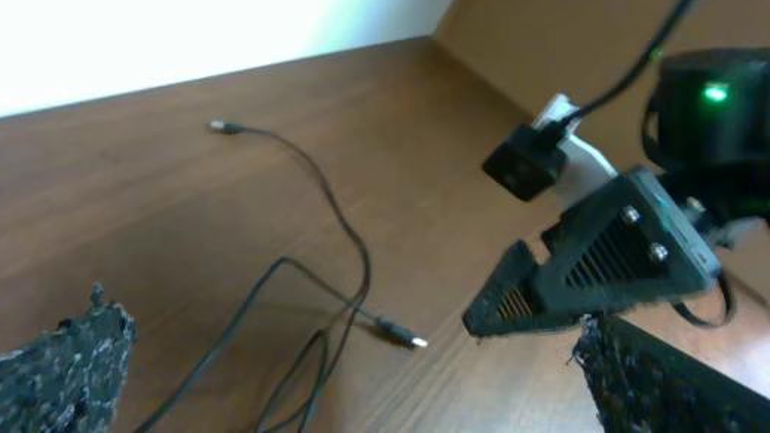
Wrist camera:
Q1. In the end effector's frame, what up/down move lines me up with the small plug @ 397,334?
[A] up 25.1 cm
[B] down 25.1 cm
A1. [B]

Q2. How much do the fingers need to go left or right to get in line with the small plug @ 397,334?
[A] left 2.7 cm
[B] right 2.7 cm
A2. [B]

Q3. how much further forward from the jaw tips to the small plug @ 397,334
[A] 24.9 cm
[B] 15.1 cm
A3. [A]

